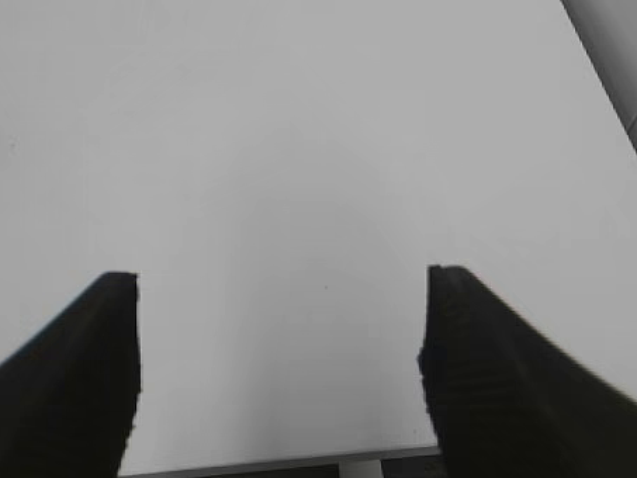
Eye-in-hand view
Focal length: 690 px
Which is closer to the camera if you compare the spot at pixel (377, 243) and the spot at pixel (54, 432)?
spot at pixel (54, 432)
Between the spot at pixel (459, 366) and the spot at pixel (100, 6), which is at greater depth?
spot at pixel (100, 6)
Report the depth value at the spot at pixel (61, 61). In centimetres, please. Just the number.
46.1
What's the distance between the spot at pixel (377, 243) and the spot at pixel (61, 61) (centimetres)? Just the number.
25.2
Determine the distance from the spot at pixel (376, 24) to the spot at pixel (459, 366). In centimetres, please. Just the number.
43.2
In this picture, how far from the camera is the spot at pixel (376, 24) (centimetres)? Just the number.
49.7
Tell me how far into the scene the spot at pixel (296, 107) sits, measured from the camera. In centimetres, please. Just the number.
45.2
